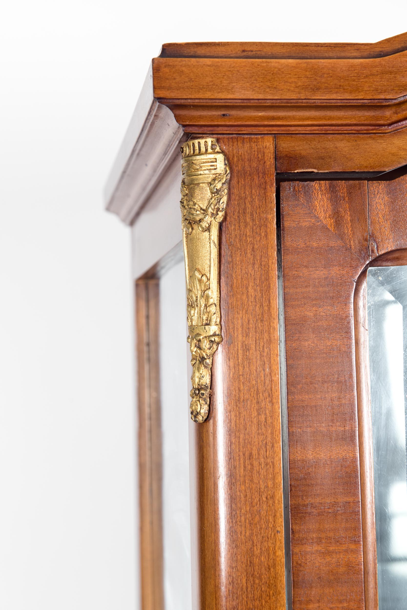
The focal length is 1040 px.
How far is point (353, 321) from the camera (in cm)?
76.4
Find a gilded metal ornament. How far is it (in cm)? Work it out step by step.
Pixel: (203, 257)
Edges: (200, 421), (205, 138)
Span in the image = √((205 - 200)² + (421 - 138)²) = 283 px
True span ≈ 20.0 cm
Depth = focal length · true span / span in the image = 1040 · 20.0 / 283 = 73.5 cm
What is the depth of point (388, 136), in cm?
75.3
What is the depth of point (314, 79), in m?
0.720
